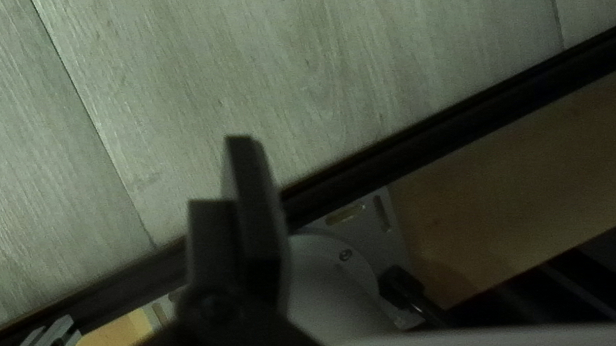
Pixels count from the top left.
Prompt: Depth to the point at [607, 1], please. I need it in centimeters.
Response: 55.2 cm

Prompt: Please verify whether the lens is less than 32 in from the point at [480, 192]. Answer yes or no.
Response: yes

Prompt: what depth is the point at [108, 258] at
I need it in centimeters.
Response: 48.0 cm

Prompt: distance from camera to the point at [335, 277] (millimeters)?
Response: 479 mm

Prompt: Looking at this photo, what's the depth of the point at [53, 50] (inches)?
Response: 16.4 in

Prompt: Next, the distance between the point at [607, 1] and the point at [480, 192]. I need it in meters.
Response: 0.153 m

